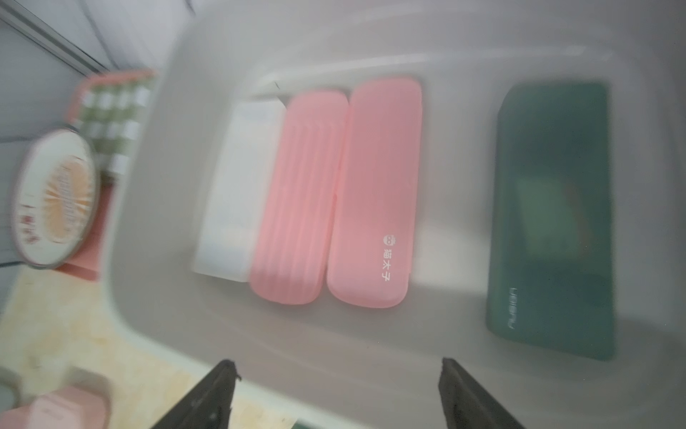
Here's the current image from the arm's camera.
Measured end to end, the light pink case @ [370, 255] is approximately 20.9 cm.
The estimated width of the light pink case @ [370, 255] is 7.3 cm.
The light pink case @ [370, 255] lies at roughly 21.5 cm from the camera.
